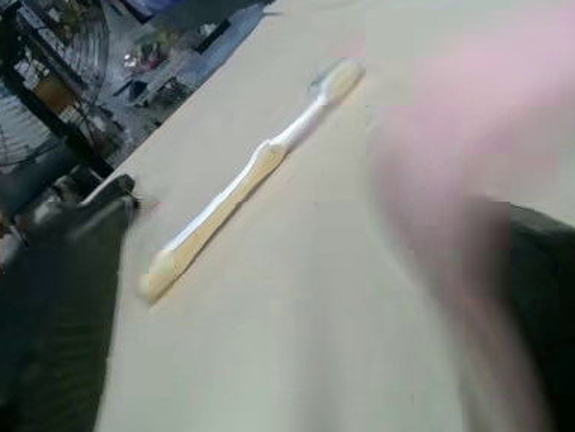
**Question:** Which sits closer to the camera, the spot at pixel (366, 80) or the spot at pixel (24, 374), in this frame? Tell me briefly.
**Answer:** the spot at pixel (24, 374)

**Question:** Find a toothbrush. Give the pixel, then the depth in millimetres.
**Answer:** (247, 179), 332 mm

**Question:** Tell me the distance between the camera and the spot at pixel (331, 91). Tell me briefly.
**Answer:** Roughly 343 mm from the viewpoint.

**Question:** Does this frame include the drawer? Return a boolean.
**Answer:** False

